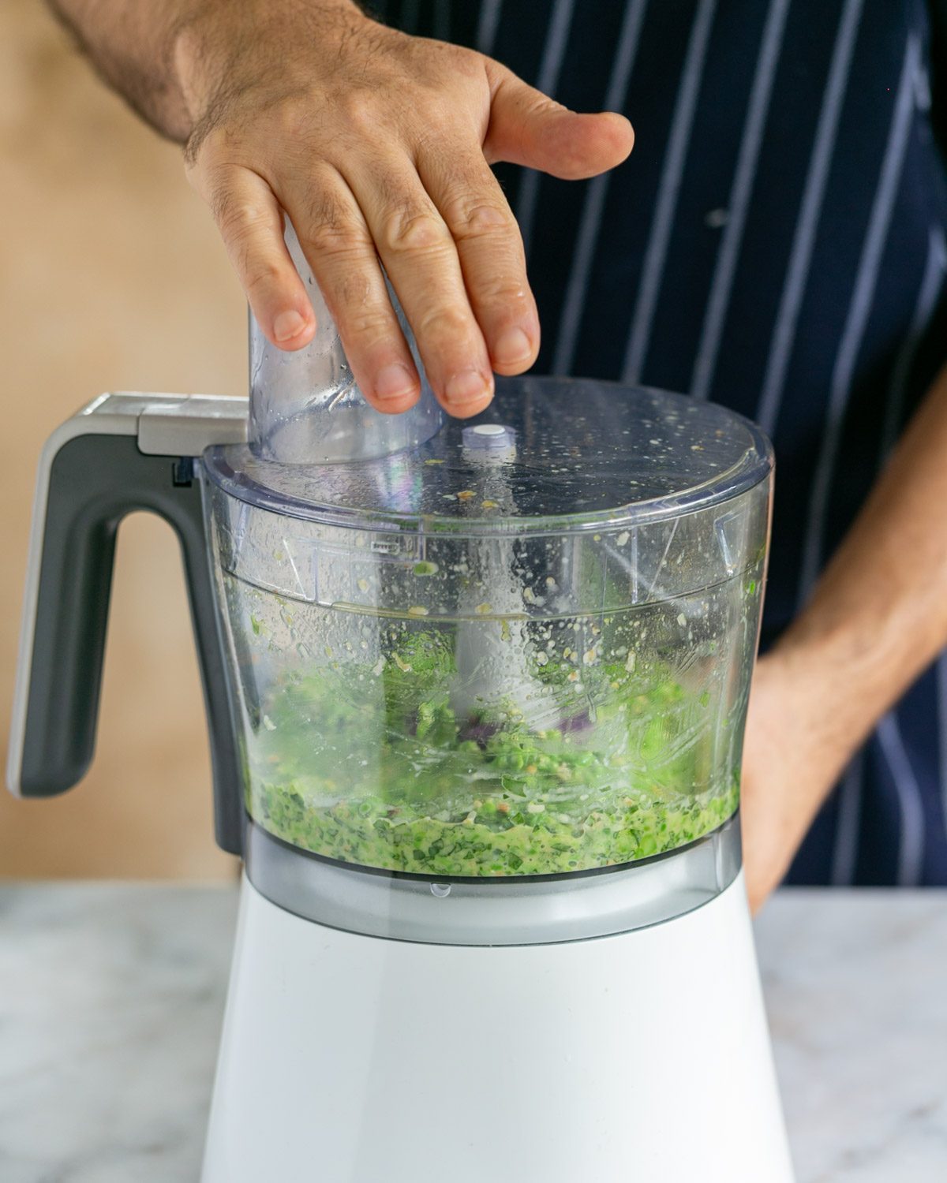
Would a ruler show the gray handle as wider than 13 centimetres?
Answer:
No
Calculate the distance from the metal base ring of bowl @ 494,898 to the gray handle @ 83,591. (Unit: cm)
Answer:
19.3
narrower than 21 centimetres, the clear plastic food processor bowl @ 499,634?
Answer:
Yes
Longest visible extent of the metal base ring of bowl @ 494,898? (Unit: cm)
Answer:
14.7
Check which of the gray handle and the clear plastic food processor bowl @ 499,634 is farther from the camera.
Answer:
gray handle
